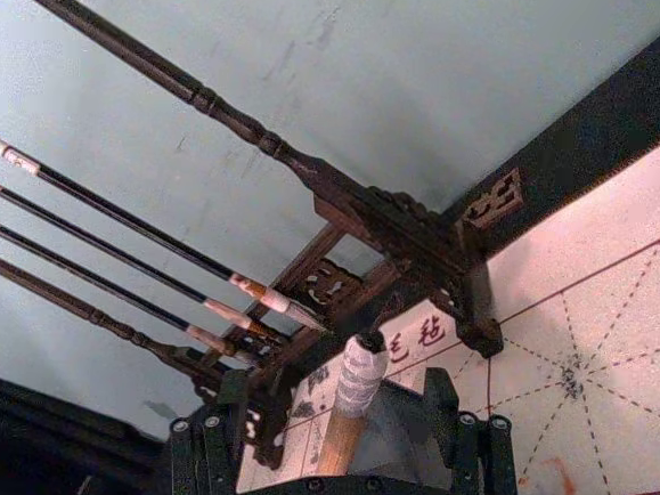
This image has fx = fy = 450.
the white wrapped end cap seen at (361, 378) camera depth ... 15cm
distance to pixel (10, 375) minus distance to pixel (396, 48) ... 54cm
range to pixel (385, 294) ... 39cm
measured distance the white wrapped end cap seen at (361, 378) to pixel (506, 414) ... 12cm
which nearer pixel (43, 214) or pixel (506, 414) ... pixel (506, 414)
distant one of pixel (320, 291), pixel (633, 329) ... pixel (320, 291)
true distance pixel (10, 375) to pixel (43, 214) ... 75cm
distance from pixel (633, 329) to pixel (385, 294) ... 22cm
